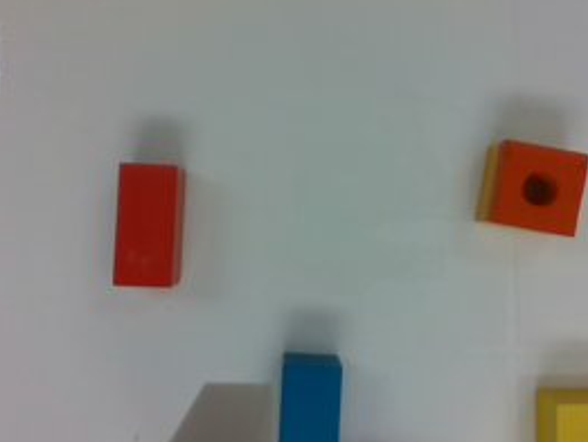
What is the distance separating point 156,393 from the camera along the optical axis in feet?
1.194

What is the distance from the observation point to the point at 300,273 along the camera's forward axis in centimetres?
36.1

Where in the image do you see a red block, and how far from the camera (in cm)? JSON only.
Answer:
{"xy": [149, 224], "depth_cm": 33.5}

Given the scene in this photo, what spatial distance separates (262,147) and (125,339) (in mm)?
123

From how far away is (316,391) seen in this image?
33.4cm

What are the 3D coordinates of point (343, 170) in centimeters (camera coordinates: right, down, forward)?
(2.6, -2.7, 36.0)

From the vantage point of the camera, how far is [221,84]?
1.183ft

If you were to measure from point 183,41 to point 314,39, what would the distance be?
6.8 centimetres

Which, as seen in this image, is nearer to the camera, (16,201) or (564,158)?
(564,158)

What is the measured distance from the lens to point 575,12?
0.356m

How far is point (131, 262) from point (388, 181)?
0.447ft

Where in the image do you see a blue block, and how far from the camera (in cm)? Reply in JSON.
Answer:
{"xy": [312, 420], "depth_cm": 33.4}

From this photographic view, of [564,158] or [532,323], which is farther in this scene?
[532,323]

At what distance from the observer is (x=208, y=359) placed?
1.191ft

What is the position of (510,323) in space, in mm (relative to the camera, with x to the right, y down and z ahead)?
(112, 53, 359)

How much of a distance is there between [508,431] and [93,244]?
237 mm

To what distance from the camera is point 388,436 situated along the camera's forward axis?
0.361 metres

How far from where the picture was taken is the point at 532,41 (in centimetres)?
35.6

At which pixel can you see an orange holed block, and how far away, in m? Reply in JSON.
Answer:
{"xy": [532, 188], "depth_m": 0.343}
